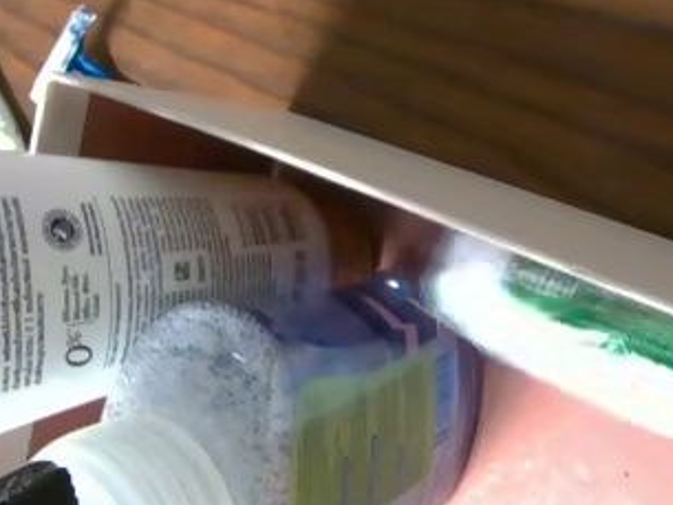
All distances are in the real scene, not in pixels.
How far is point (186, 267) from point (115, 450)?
0.05 m

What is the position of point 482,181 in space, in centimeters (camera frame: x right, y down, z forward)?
(4.1, -2.0, 20.0)

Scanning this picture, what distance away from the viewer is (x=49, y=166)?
0.501 feet

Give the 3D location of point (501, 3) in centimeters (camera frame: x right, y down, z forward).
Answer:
(4.9, -7.3, 20.6)

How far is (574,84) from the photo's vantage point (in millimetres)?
195

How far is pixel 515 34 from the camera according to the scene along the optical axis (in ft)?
0.67

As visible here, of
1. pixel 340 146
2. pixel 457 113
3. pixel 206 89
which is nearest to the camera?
pixel 340 146

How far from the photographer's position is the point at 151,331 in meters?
0.16

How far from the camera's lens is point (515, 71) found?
0.672ft

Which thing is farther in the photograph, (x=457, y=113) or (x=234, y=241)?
(x=457, y=113)

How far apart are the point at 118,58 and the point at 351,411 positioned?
204 millimetres

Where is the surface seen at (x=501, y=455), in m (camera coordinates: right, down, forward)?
(0.051, 0.062, 0.214)

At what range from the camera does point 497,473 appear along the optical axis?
0.704ft

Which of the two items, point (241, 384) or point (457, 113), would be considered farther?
point (457, 113)

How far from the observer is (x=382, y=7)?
0.23 meters

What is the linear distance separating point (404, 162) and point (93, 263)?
0.09 meters

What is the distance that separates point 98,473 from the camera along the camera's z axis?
12.0cm

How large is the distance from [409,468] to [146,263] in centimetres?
8.0

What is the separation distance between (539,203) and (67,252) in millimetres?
113

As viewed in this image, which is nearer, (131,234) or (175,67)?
(131,234)

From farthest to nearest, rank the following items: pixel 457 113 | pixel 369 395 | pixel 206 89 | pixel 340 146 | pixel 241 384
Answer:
pixel 206 89 > pixel 457 113 > pixel 340 146 > pixel 369 395 > pixel 241 384

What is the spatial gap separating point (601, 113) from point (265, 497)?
133mm

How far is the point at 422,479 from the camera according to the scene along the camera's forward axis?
0.18 metres
